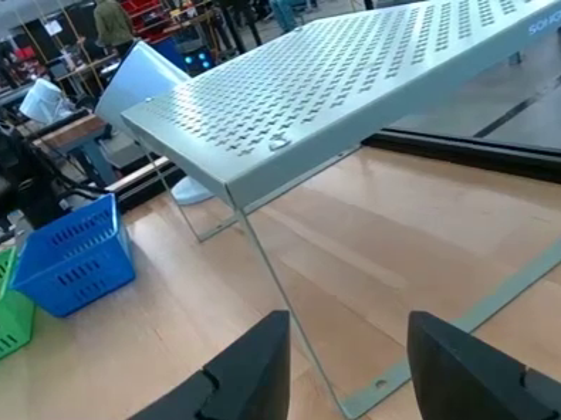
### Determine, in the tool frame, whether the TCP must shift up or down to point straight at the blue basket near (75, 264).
Down

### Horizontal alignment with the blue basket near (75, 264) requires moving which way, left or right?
Left

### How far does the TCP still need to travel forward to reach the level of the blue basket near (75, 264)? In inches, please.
12.7 in

